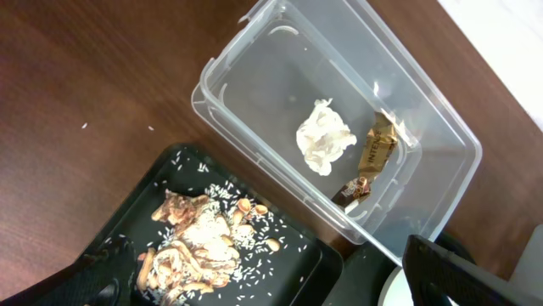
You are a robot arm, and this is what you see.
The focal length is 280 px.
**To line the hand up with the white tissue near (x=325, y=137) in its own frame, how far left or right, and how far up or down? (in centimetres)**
6.7 to the right / 6.2 down

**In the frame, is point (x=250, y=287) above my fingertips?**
no

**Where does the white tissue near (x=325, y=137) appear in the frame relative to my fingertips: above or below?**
above

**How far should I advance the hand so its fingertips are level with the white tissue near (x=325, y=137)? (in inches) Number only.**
9.9

